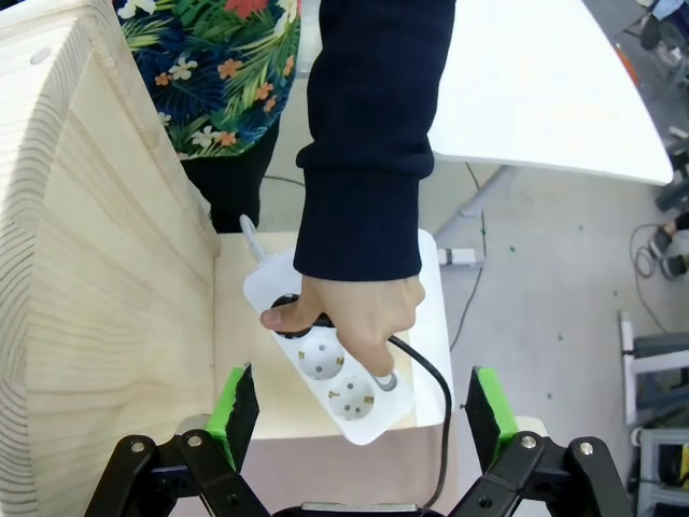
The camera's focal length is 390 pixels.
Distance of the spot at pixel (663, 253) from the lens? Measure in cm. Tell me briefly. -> Seen from the camera, the spot at pixel (663, 253) lies at a depth of 164.9 cm.
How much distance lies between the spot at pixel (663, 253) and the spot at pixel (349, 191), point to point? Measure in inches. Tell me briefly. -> From the spot at pixel (663, 253) to the spot at pixel (349, 191) it is 89.3 in.
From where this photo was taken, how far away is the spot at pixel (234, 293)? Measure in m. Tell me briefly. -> The spot at pixel (234, 293) is at a depth of 0.364 m.
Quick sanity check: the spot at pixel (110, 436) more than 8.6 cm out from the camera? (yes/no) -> Yes
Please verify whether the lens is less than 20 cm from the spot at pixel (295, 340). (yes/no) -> No
